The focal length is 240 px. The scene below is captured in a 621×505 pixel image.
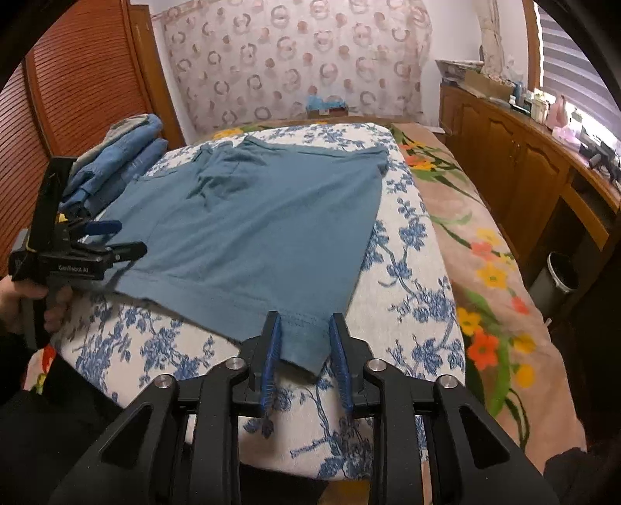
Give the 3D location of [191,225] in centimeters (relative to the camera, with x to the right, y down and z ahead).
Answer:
(-11.6, -3.3, 22.7)

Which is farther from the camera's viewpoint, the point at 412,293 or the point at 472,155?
the point at 472,155

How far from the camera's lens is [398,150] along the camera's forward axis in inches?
11.46

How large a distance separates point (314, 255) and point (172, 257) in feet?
0.430

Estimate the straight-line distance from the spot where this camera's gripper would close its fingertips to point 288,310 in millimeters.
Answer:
18

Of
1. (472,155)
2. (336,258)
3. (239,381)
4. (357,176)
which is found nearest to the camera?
(239,381)

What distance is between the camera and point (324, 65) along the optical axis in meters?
1.502

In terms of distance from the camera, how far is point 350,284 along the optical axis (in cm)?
15.5

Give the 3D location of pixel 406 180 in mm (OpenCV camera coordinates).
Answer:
(113, -85, 237)

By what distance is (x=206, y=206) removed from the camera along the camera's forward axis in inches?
9.64

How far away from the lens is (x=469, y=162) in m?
1.292

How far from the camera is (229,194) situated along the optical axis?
0.823 ft

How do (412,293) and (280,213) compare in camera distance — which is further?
(280,213)

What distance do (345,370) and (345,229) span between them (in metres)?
0.130

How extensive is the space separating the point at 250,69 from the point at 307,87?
535 millimetres

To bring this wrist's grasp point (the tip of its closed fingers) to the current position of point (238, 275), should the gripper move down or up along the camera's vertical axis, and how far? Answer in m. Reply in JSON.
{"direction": "up", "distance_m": 0.023}

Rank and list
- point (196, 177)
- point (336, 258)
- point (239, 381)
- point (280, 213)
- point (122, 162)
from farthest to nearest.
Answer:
point (122, 162)
point (196, 177)
point (280, 213)
point (336, 258)
point (239, 381)

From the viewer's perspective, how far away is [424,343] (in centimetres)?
12.3

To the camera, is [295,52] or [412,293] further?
[295,52]

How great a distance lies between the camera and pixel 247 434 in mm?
101

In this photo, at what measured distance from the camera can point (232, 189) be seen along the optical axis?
254 mm

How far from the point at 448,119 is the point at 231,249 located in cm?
214.1

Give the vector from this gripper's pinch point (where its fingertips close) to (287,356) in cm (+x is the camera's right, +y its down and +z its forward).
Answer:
(-1.0, 1.7, -0.8)

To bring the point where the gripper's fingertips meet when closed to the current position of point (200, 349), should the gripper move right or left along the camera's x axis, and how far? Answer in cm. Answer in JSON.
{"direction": "left", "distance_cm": 7.0}

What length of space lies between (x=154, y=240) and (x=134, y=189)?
21.8 cm

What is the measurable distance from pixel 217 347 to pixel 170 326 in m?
0.047

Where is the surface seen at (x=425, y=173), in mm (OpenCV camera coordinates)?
(438, -304, 747)
